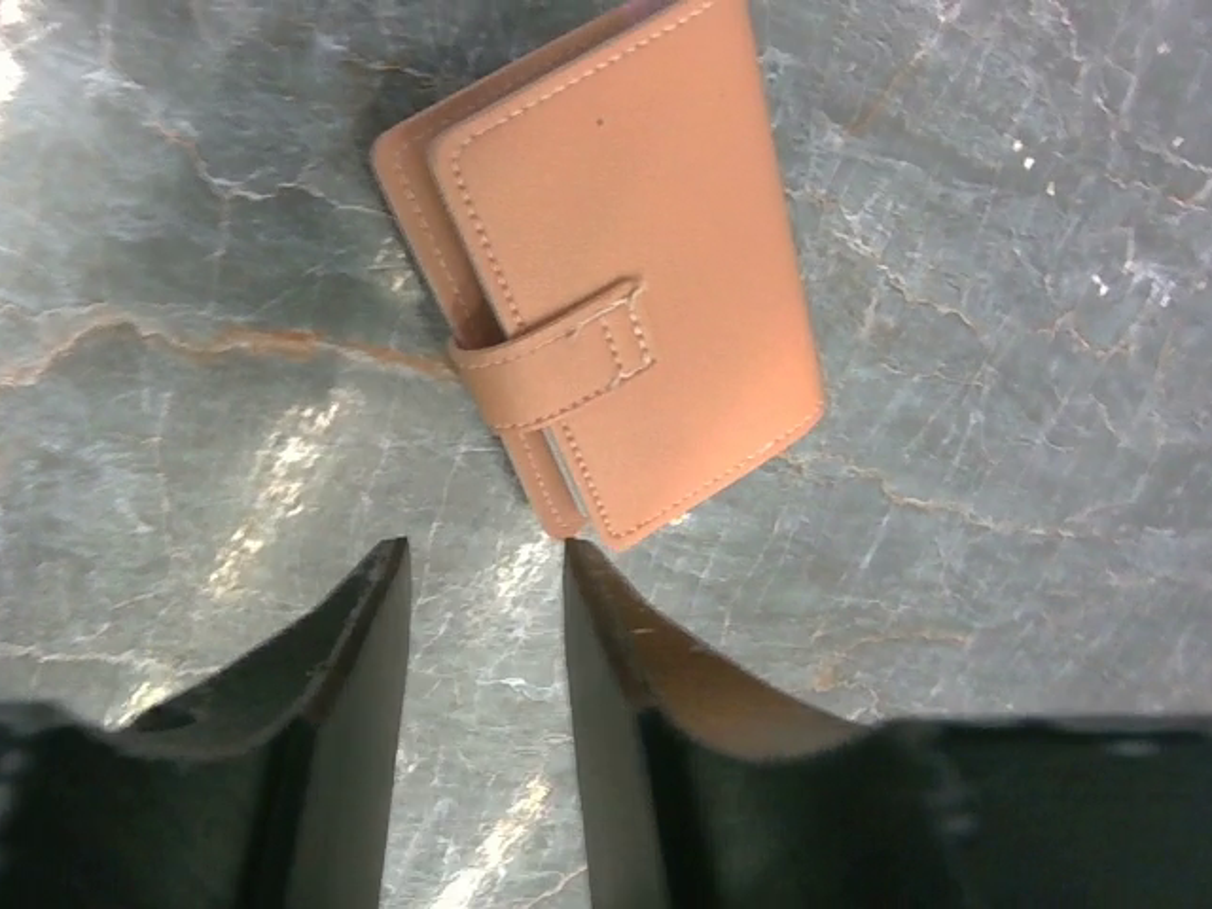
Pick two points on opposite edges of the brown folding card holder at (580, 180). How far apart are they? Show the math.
Physical size ≈ 7.6 cm
Edges: (451, 348), (786, 211)
Size in the image = √((786 - 451)² + (348 - 211)²) = 362 px
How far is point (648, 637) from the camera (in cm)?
9.8
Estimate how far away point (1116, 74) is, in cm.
21.1
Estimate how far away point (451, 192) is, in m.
0.14
